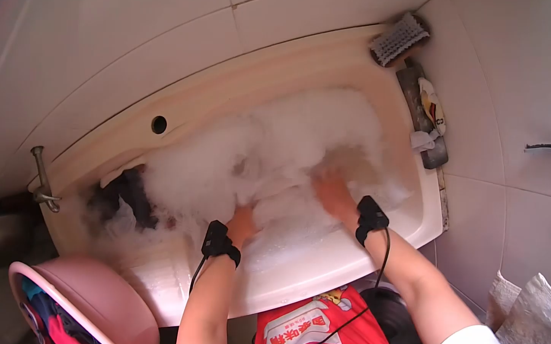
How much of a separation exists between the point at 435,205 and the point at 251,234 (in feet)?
1.422

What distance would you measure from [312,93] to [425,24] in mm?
281

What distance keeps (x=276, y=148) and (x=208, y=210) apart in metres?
0.209

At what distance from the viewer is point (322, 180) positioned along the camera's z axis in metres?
0.515

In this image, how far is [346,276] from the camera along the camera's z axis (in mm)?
443

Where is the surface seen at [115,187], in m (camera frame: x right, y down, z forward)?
(-0.399, 0.037, 0.484)

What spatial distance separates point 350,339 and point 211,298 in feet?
1.116

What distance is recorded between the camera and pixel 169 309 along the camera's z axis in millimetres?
442

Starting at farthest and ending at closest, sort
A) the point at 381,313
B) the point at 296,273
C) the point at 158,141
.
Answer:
1. the point at 381,313
2. the point at 296,273
3. the point at 158,141

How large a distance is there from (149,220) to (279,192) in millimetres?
319

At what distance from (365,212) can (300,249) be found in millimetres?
189

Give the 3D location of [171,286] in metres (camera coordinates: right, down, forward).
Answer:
(-0.249, 0.269, 0.464)

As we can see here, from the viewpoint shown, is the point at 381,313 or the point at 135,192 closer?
the point at 135,192

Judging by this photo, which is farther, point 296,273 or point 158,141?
point 296,273

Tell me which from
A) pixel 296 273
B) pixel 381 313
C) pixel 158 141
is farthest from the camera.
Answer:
pixel 381 313

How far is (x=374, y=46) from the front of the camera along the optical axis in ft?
1.149

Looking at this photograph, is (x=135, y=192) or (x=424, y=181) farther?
(x=135, y=192)

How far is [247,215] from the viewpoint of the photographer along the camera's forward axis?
0.528 m

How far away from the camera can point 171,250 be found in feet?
1.633

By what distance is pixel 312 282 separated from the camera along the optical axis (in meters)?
0.437

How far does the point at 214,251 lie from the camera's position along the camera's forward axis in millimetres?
387

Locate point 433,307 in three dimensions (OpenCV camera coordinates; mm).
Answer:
(206, 179, 216)

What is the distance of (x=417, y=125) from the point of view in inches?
15.40
